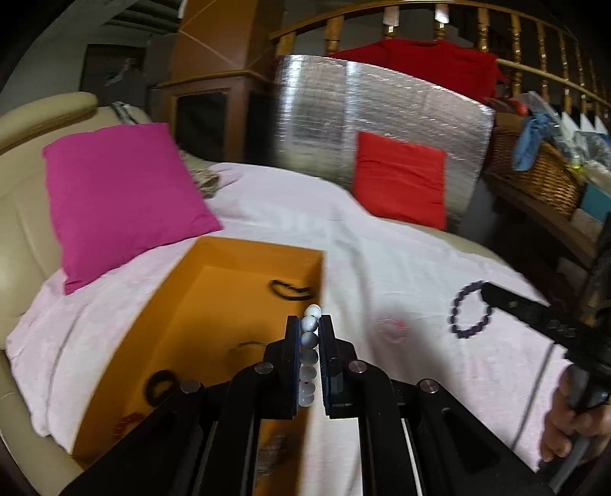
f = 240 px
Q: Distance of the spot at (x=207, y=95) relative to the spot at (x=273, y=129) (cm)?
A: 35.3 centimetres
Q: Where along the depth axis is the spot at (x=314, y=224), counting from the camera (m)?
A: It's roughly 0.575 metres from the lens.
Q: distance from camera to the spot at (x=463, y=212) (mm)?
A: The depth is 959 millimetres.
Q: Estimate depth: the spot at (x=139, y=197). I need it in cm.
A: The spot at (x=139, y=197) sits about 36.9 centimetres away.
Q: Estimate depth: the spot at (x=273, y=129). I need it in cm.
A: Depth: 95.1 centimetres.
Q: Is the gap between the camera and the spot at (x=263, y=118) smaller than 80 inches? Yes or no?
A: yes
